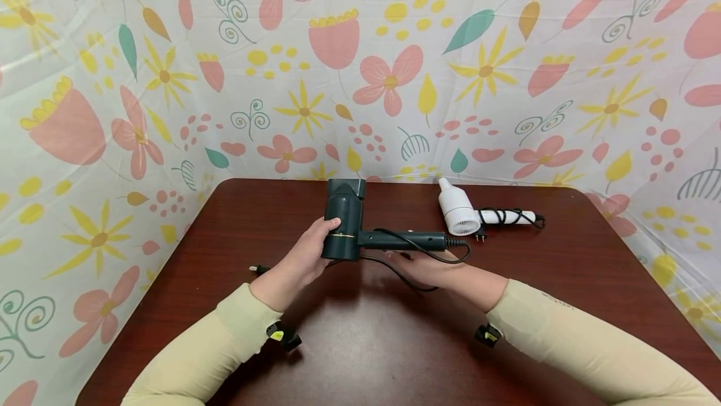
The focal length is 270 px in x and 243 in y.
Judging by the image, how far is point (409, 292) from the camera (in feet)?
1.696

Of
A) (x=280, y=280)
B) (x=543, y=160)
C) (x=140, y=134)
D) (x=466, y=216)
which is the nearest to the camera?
(x=280, y=280)

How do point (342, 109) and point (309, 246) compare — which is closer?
point (309, 246)

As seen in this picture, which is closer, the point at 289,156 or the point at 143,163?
the point at 143,163

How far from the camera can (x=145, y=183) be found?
0.448 metres

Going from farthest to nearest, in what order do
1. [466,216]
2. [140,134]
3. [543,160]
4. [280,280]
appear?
[543,160], [466,216], [140,134], [280,280]

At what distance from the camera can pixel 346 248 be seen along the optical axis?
1.412 feet

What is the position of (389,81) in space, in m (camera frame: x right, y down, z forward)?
(0.076, -0.267, 0.526)

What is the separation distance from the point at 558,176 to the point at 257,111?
77.9 cm

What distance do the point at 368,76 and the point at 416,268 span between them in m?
0.403

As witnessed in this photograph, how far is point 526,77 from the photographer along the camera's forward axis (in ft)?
1.589

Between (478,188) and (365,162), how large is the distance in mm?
327

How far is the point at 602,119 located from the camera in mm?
566

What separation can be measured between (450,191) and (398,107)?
253 millimetres

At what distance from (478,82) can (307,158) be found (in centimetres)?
42.8

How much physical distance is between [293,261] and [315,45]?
41.5 centimetres

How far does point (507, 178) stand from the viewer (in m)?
0.710

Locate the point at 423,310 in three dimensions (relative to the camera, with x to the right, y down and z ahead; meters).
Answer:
(0.134, 0.220, 0.492)

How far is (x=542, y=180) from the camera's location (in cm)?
71.5

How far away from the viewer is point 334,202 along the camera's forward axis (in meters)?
0.458

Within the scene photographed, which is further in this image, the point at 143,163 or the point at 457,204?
the point at 457,204

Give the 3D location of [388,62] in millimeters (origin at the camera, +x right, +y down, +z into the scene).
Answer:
(71, -290, 495)

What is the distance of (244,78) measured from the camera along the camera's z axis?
55.1 centimetres
